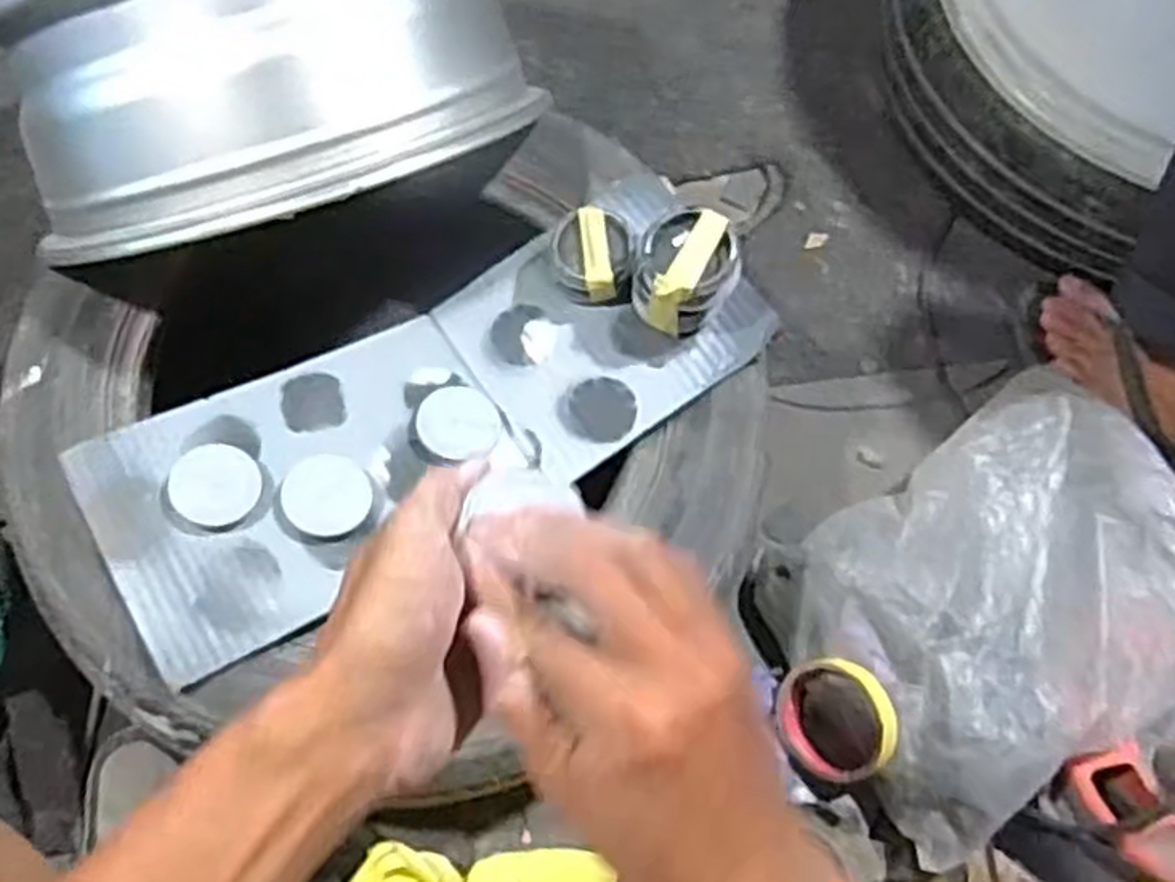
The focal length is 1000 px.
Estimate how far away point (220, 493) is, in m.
0.652
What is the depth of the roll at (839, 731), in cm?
74.2
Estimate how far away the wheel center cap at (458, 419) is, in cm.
71.1
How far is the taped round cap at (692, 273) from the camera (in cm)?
67.9
